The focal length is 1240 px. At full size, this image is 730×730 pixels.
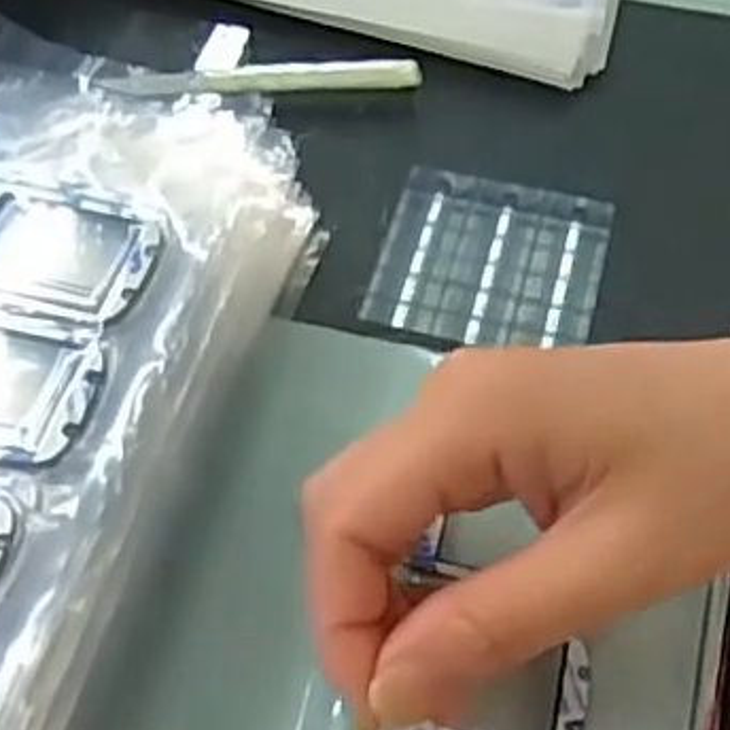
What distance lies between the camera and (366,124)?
0.426 m

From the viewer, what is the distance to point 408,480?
244 mm

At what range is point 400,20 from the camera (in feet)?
1.410

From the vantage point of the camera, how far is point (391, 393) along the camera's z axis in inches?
13.76

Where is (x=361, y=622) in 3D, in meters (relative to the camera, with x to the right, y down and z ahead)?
(-0.001, 0.052, 0.249)

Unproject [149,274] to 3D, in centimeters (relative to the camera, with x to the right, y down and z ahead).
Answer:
(-5.0, -2.1, 28.9)

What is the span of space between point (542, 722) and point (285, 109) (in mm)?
226

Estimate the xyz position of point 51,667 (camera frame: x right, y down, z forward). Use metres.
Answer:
(-0.061, 0.058, 0.240)

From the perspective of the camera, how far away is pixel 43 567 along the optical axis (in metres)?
0.244

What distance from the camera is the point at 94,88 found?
1.068 feet

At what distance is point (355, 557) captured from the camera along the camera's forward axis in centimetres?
24.7

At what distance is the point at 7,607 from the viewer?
23.8cm

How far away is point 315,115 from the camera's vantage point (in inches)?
16.62
